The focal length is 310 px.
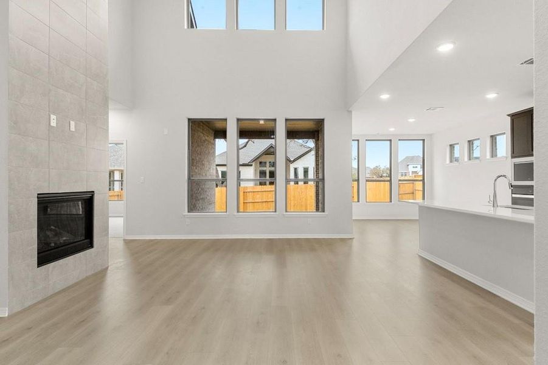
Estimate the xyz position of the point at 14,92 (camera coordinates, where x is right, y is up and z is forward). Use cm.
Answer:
(-228, 79, 275)

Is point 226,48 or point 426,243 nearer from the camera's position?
point 426,243

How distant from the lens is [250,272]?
3.93 m

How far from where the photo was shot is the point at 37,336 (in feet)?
7.63

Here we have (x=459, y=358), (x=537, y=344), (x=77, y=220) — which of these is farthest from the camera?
(x=77, y=220)

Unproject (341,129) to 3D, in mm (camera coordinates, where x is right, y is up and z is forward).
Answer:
(1388, 1094, 6410)

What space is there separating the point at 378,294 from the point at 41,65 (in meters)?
4.06

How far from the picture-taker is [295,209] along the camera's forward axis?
6.58 m

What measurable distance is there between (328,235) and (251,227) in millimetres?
1585

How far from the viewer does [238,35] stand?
6.39 meters

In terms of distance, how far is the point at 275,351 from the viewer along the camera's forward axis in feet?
6.85

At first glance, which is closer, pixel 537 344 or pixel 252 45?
pixel 537 344

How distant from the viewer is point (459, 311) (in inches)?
108

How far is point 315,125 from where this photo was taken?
6.63 m

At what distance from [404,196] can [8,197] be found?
940cm

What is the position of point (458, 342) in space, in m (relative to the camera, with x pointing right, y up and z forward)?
(1.31, -1.13, 2.21)

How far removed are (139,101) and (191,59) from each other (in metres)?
1.36

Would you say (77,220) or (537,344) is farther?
(77,220)

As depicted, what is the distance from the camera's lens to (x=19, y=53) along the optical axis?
2.81 meters

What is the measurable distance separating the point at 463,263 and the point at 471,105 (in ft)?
12.1

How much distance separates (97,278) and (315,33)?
19.1ft

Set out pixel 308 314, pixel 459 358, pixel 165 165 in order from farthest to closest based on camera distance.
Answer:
1. pixel 165 165
2. pixel 308 314
3. pixel 459 358

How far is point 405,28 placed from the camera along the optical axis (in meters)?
3.46
